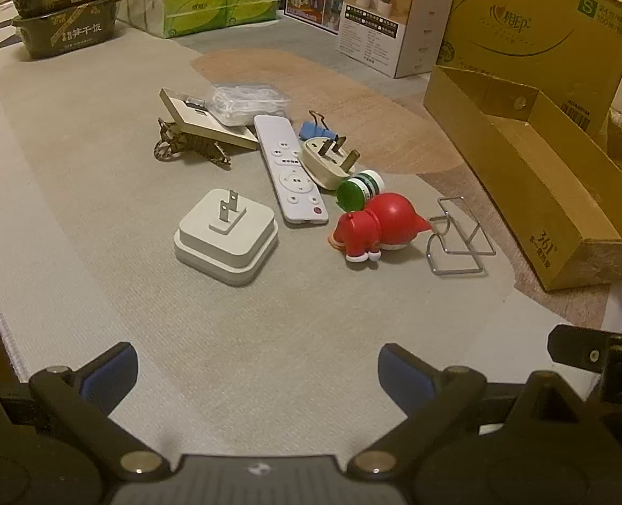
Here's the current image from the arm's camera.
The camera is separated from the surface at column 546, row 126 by 21 in.
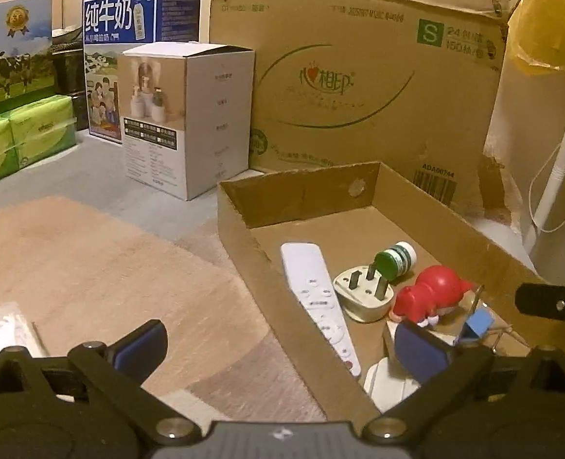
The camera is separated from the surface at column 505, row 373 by 3 in.
